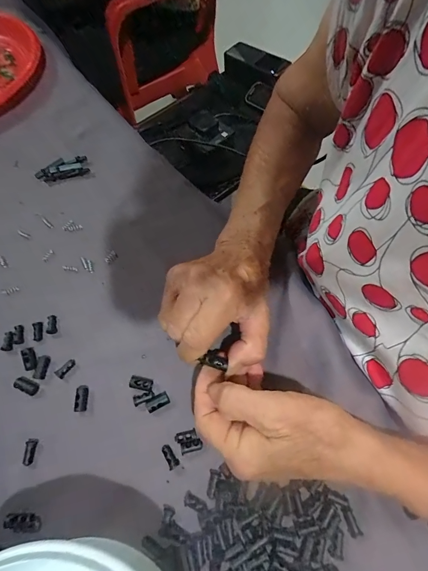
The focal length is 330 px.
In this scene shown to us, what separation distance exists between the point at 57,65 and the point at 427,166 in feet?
1.618

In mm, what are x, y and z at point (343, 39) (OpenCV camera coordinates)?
(86, -163, 221)

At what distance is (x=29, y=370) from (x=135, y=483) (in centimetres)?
12.7

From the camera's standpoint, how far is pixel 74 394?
0.275m

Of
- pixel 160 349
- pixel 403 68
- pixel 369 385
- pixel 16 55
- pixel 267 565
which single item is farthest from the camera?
pixel 16 55

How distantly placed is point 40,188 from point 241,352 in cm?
29.1

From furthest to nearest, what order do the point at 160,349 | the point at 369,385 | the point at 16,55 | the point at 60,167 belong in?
the point at 16,55 > the point at 60,167 > the point at 160,349 > the point at 369,385

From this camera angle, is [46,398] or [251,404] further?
[46,398]

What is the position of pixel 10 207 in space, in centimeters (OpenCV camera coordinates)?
(-21.5, -8.2, 35.3)

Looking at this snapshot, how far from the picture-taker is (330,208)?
26.2cm

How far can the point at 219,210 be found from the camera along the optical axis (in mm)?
357

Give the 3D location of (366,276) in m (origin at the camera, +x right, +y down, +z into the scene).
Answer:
(0.102, -0.006, 0.223)

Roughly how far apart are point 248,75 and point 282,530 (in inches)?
27.45

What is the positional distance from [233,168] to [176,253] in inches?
11.62

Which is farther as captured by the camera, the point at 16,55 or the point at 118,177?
the point at 16,55

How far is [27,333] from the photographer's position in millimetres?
300

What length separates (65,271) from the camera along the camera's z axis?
1.062 feet

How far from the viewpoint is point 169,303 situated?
26.0 cm

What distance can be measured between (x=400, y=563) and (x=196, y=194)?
35.4 centimetres

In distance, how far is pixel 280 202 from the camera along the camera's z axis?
0.309 m

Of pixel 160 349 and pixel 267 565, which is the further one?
pixel 160 349

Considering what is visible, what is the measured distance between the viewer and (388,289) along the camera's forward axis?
21.4cm

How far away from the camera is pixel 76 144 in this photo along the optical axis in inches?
14.93
